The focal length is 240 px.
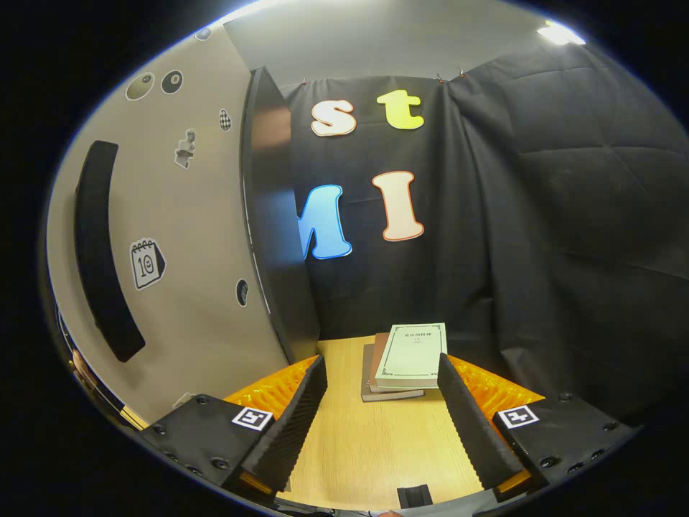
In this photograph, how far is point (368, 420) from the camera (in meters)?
0.414

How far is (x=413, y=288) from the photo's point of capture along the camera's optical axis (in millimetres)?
825

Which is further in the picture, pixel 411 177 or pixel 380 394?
pixel 411 177

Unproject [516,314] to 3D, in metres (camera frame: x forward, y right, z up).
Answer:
(0.580, 0.562, -0.214)

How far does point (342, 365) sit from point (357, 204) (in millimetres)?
631

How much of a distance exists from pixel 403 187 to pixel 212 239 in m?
0.710

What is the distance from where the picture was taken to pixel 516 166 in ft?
1.674

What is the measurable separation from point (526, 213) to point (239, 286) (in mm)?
756

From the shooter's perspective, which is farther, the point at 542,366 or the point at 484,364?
the point at 484,364

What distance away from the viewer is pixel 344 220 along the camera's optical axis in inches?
32.43

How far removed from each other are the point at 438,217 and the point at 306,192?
0.505 m

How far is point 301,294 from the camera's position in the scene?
604mm

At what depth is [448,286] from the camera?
794mm

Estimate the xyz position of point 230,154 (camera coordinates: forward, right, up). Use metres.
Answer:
(0.292, -0.186, 0.182)

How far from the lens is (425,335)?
56.3cm

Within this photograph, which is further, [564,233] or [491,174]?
[491,174]

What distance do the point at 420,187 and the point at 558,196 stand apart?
49.4 cm

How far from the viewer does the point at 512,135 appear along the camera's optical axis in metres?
0.485

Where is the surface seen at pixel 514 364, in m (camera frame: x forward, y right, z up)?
(0.546, 0.572, -0.422)

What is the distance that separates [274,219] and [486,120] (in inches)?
31.45

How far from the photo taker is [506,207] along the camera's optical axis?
58.5cm

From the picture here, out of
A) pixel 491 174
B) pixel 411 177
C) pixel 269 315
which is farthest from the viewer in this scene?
pixel 411 177

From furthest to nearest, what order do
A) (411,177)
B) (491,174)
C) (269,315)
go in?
(411,177) > (491,174) > (269,315)
